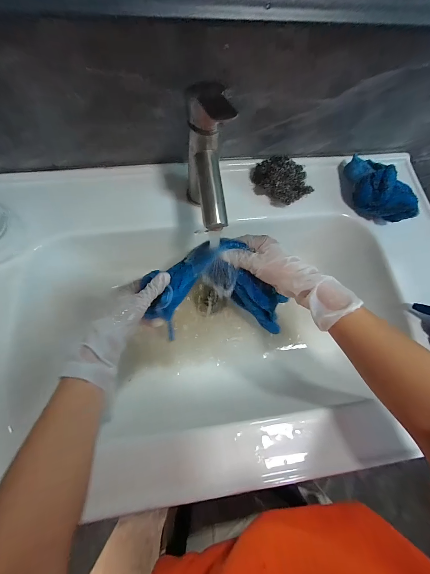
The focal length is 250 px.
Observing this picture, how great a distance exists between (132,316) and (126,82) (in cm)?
30.0

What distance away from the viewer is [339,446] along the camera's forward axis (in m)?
0.308

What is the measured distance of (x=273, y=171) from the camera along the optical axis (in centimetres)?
39.7

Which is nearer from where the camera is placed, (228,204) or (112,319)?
(112,319)

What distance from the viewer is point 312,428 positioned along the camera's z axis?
0.319m

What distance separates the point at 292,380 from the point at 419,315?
0.717ft

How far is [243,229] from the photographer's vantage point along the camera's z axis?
50.6 centimetres

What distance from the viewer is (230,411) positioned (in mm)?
418

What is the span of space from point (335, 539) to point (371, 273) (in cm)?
35.1

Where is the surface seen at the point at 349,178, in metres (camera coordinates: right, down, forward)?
(0.246, -0.199, 0.458)

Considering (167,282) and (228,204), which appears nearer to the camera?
(167,282)

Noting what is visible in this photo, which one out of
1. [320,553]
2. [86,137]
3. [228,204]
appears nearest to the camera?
[320,553]

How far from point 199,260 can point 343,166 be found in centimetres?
34.5

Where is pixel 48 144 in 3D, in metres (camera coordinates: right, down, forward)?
(-0.250, -0.213, 0.374)

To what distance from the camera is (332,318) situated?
280 millimetres

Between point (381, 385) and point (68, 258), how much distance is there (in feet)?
1.488

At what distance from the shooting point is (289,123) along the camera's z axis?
1.310 ft

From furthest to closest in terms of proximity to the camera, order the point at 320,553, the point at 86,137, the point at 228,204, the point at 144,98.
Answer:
the point at 228,204, the point at 86,137, the point at 144,98, the point at 320,553

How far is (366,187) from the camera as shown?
0.408 m

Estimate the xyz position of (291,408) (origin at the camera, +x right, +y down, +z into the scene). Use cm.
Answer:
(12.6, 19.9, 40.9)

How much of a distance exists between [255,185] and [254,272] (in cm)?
18.6

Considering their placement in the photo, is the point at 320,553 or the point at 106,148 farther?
the point at 106,148

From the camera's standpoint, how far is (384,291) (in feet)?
1.330
